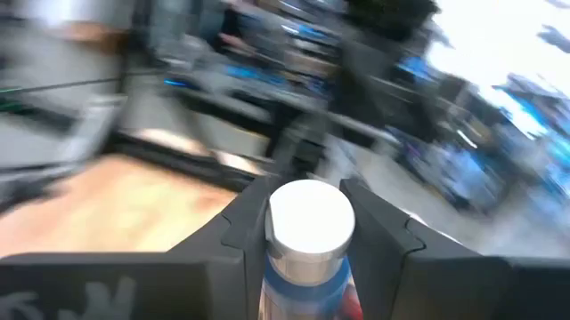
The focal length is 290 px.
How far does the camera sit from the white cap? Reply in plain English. As far as I can tell, the white cap is 8.7 cm from the camera.
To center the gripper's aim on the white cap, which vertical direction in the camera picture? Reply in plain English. To point straight at the white cap, the robot's hand shifts in its camera picture up.
